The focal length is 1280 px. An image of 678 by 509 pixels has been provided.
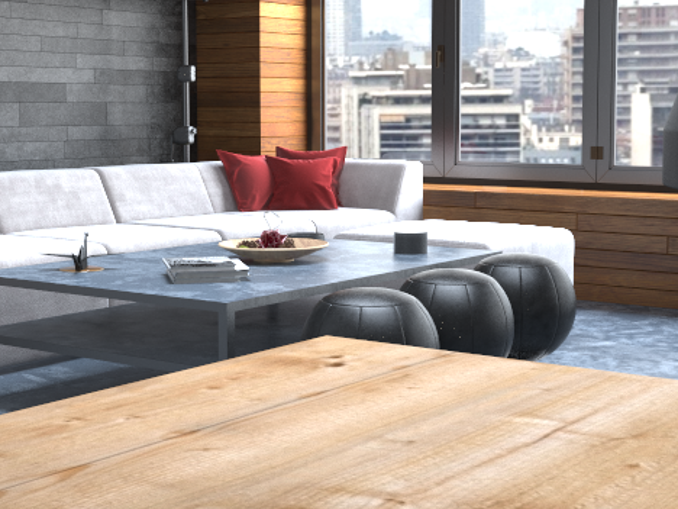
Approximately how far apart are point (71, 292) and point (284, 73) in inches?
160

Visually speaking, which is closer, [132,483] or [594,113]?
[132,483]

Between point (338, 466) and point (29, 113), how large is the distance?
6.25m

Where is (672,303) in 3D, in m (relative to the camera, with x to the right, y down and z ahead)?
(1.63, 0.24, 6.24)

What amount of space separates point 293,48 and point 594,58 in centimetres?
195

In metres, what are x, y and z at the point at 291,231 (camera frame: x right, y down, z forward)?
(-0.22, -0.11, 6.05)

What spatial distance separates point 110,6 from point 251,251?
11.0 ft

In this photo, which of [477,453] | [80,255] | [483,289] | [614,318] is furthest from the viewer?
[614,318]

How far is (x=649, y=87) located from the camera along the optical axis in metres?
6.70

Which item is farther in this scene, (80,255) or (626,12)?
(626,12)

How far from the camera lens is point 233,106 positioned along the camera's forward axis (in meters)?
7.75

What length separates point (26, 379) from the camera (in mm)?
4647

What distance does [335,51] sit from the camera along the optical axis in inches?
309

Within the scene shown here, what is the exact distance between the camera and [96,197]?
5983mm

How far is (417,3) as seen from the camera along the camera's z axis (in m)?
7.48

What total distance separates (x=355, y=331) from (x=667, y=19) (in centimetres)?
381

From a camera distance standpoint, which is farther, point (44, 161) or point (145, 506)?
point (44, 161)

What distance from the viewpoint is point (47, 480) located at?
0.86m

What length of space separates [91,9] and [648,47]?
3050 millimetres

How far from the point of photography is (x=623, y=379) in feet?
3.87

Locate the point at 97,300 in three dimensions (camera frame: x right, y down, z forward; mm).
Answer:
(-946, 181, 5061)

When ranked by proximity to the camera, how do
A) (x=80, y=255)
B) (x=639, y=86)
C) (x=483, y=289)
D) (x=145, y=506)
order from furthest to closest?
(x=639, y=86) > (x=80, y=255) > (x=483, y=289) > (x=145, y=506)

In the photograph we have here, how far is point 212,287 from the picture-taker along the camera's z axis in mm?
3890
